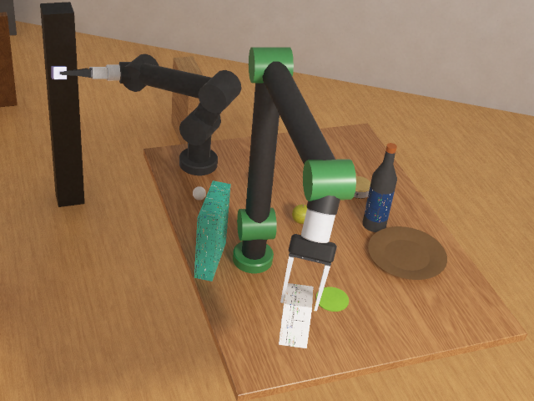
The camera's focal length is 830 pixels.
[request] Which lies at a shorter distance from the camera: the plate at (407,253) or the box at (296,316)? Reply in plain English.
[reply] Between the plate at (407,253) and the box at (296,316), the one more in the foreground is the box.
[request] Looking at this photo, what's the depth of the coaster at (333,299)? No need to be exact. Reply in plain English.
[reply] The distance between the lens and the coaster at (333,299) is 2.3 meters.
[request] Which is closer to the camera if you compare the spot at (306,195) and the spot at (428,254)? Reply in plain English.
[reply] Of the spot at (306,195) and the spot at (428,254), the one in front from the camera's view is the spot at (306,195).
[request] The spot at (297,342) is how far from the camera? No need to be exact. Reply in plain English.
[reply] The distance from the camera to the spot at (297,342) is 1.8 meters.
